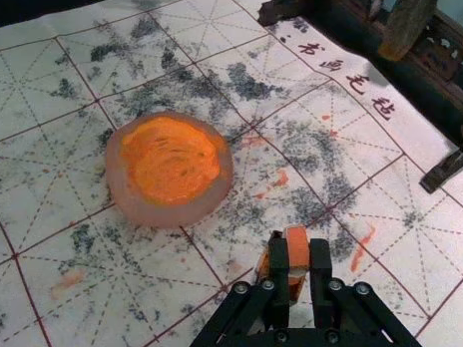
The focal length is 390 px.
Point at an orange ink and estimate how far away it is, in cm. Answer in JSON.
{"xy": [170, 155], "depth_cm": 30.5}
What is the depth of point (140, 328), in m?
0.24
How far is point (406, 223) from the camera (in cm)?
30.8
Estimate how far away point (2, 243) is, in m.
0.26
